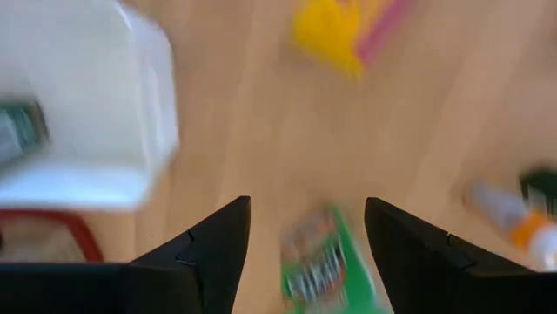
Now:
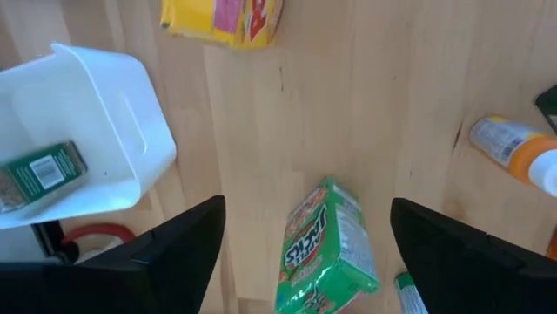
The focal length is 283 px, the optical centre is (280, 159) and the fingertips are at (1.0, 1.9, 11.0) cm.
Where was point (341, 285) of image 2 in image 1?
out of view
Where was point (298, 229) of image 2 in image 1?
[304, 256]
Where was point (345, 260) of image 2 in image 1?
[376, 302]
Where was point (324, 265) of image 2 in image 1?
[353, 304]
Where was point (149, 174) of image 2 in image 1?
[158, 162]
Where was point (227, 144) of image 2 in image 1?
[239, 149]
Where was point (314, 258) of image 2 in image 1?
[335, 294]
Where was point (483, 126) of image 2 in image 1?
[479, 188]
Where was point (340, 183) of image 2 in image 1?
[342, 214]
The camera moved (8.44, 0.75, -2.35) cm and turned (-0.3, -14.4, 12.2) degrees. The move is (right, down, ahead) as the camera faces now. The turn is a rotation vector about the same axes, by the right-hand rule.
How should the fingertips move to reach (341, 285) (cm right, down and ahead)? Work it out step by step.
Same point in image 1: out of view, so can't triangulate
Depth ≈ 18.9 cm
Right of the camera = (x - centre x) × depth / focal length = (341 - 280) × 18.9 / 283 = 4.1 cm
Down from the camera = (y - centre y) × depth / focal length = (285 - 159) × 18.9 / 283 = 8.4 cm
Offset = (right, down, depth) - fingertips = (4.1, 8.4, 18.9) - (1.0, 1.9, 11.0) = (3.1, 6.5, 7.9) cm
Is that point where the fingertips would close? no
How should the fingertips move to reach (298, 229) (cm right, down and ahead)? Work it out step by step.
Same point in image 1: (304, 256)
Lens distortion: small
Corrected for the turn = (304, 256) rotated by (0.3, 14.4, -12.2) degrees = (400, 245)
Disparity in x = 400 - 298 = 102 px
Pixels from centre = 400 - 280 = 120 px
Depth = (focal length × move right - pixels from centre × move ahead) / disparity = (283 × 8.44 - 120 × (-2.35)) / 102 = (2388.52 - (-282)) / 102 = 2670.52 / 102 = 26.2 cm
Right of the camera = (x - centre x) × depth / focal length = (298 - 280) × 26.2 / 283 = 1.7 cm
Down from the camera = (y - centre y) × depth / focal length = (229 - 159) × 26.2 / 283 = 6.5 cm
Offset = (right, down, depth) - fingertips = (1.7, 6.5, 26.2) - (1.0, 1.9, 11.0) = (0.7, 4.6, 15.2) cm
Is that point where the fingertips would close? no
